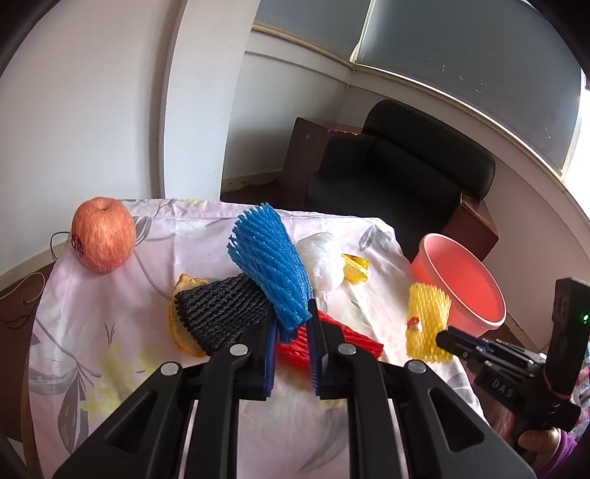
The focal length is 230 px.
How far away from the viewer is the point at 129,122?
1.902 ft

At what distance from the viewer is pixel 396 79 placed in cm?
102.0

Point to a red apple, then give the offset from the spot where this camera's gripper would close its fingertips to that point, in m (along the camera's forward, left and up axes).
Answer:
(103, 234), offset (0.032, 0.184, 0.050)

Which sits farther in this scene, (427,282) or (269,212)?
(427,282)

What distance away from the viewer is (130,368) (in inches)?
5.24

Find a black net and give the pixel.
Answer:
(218, 313)

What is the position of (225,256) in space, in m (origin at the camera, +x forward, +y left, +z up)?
(0.261, 0.080, -0.008)

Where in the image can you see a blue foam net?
(271,264)

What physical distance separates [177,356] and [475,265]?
0.54 meters

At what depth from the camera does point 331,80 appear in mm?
1197

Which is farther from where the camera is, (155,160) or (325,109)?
(325,109)

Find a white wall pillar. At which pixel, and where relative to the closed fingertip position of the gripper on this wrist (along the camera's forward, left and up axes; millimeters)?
(202, 99), offset (510, 325, 580)

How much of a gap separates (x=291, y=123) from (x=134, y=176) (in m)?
0.99

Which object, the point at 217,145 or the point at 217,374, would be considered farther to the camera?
the point at 217,145

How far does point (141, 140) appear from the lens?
2.173 feet

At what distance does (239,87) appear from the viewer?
898 millimetres

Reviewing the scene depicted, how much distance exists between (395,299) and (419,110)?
1308mm

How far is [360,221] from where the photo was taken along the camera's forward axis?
14.59 inches

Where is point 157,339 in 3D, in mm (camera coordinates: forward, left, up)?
(164, 120, -79)

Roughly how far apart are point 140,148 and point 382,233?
899 mm

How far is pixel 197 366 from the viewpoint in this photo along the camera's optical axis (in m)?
0.07

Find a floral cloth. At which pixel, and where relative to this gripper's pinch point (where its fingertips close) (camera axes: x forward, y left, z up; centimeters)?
[122, 353], offset (0.8, 14.7, -5.4)

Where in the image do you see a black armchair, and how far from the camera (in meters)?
[401,172], 1.041 meters
